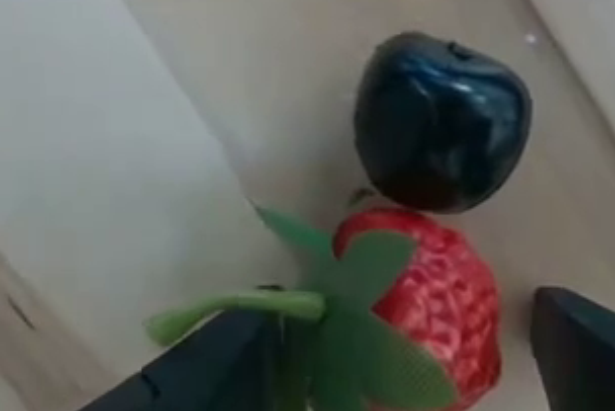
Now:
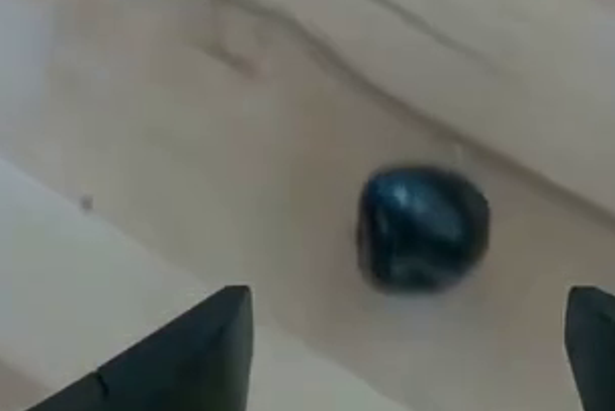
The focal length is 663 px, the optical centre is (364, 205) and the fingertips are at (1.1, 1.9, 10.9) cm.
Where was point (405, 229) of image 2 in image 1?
[449, 109]
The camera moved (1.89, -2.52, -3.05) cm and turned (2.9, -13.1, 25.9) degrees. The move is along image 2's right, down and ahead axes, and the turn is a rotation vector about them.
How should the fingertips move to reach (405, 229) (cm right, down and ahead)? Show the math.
In image 1: (449, 109)
Lens distortion: small
Without the rotation = (449, 109) rotated by (-2.9, 13.1, -25.9) degrees = (557, 75)
Shift in y = 75 − 229 = -154 px
Pixels from centre = 75 − 205 = -130 px
Depth = (focal length × move down − pixels from centre × move ahead) / shift = (663 × (-2.52) − (-130) × (-3.05)) / (-154) = (-1670.76 − 396.5) / (-154) = -2067.26 / (-154) = 13.4 cm
Right of the camera = (x − centre x) × depth / focal length = (405 − 364) × 13.4 / 663 = 0.8 cm
Down from the camera = (y − centre y) × depth / focal length = (229 − 205) × 13.4 / 663 = 0.5 cm
Offset = (right, down, depth) − fingertips = (0.8, 0.5, 13.4) − (1.1, 1.9, 10.9) = (-0.3, -1.4, 2.5) cm
Would closing now pinch that exact spot? no
